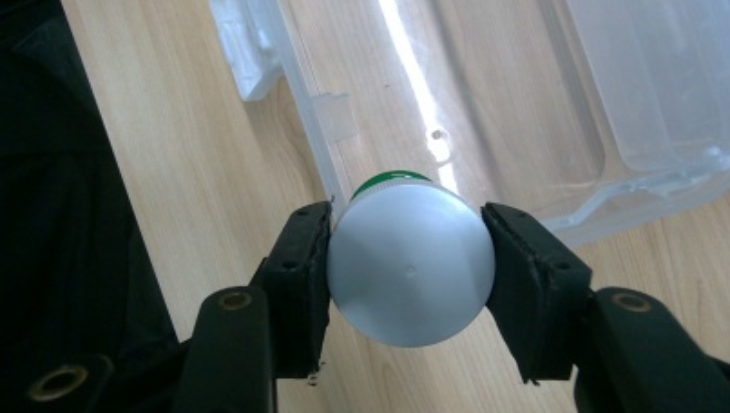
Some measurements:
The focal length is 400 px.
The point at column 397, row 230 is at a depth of 9 centimetres.
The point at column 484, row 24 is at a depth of 28 centimetres.
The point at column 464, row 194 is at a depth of 27 centimetres.
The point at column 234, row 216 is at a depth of 28 centimetres.
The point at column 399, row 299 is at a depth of 9 centimetres.
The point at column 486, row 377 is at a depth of 27 centimetres.
